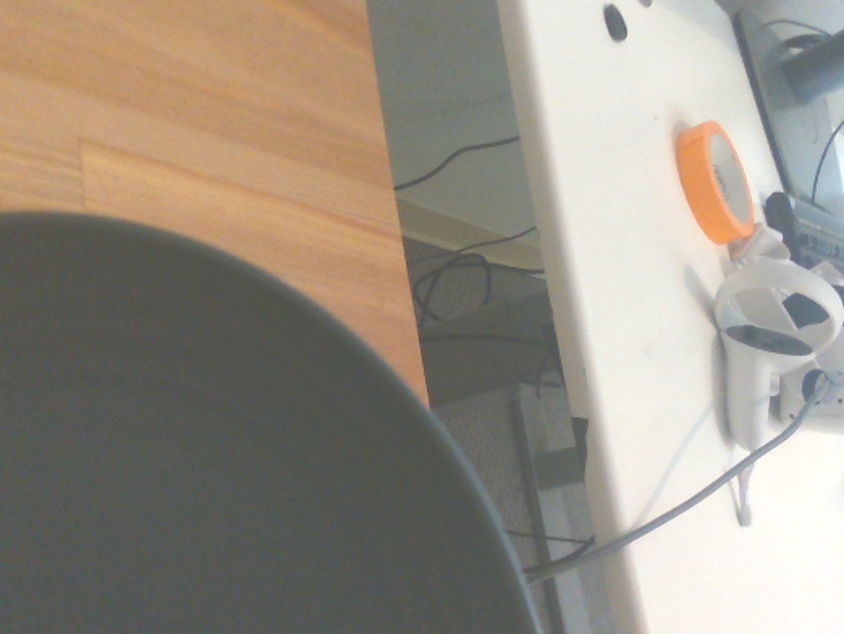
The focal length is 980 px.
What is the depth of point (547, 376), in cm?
76.4
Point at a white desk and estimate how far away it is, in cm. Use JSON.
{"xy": [605, 327], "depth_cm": 62.4}
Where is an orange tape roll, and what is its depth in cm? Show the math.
Position in the image: (713, 181)
Endpoints: (696, 126), (734, 242)
Apparent span = sqrt((734 - 696)**2 + (242 - 126)**2) = 122 px
True span ~ 10.4 cm
Distance = focal length * true span / apparent span = 980 * 10.4 / 122 = 83.5 cm
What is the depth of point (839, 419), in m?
0.809
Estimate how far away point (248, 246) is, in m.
0.403
